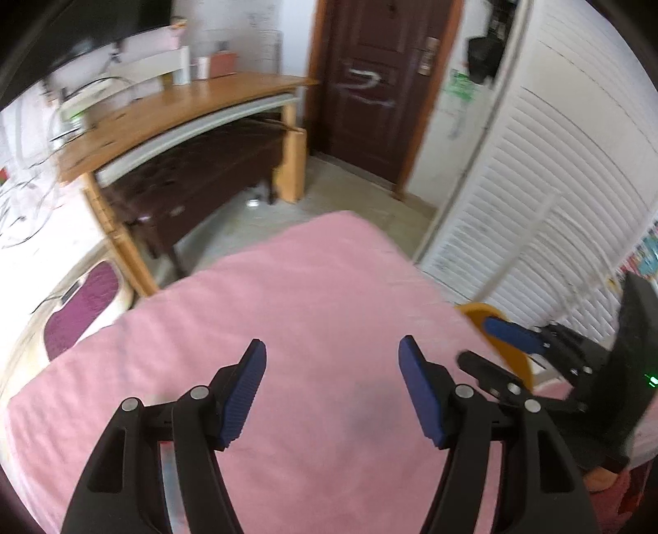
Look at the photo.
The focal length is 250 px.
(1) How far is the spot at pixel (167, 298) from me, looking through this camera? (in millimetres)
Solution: 199 mm
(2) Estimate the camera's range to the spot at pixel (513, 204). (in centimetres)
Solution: 71.0 cm
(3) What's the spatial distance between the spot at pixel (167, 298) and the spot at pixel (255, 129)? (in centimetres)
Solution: 115.7 cm
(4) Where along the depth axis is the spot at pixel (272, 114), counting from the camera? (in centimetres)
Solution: 120.2 cm
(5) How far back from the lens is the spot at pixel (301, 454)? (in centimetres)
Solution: 14.4 cm
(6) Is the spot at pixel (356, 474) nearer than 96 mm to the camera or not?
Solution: Nope
